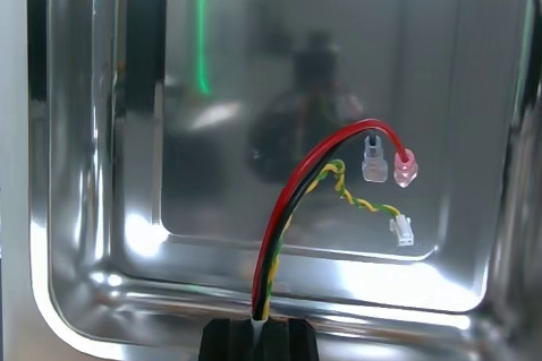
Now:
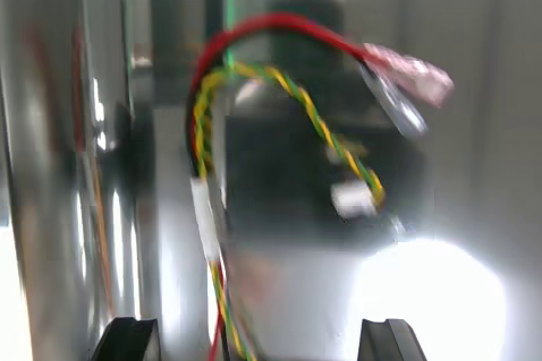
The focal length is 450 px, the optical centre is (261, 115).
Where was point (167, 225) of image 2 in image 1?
[130, 151]
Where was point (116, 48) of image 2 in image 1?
[107, 48]
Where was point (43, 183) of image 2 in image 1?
[63, 117]
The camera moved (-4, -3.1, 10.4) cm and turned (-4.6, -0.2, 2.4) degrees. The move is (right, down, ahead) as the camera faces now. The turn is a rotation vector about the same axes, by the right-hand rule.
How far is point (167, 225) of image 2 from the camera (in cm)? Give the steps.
In image 1: (130, 151)
Lens distortion: small
Corrected for the turn = (130, 151) rotated by (4.6, 0.2, -2.4) degrees = (133, 120)
Shift in y = 120 - 225 = -105 px
Pixels from centre = 120 - 115 = 5 px
Depth = (focal length × move down - pixels from centre × move ahead) / shift = (450 × (-3.1) - 5 × 10.4) / (-105) = (-1395 - 52) / (-105) = -1447 / (-105) = 13.8 cm
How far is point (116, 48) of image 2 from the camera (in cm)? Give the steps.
In image 1: (107, 48)
Lens distortion: small
Corrected for the turn = (107, 48) rotated by (4.6, 0.2, -2.4) degrees = (103, 17)
Shift in y = 17 - 48 = -31 px
Pixels from centre = 17 - 115 = -98 px
Depth = (focal length × move down - pixels from centre × move ahead) / shift = (450 × (-3.1) - (-98) × 10.4) / (-31) = (-1395 - (-1019.2)) / (-31) = -375.8 / (-31) = 12.1 cm
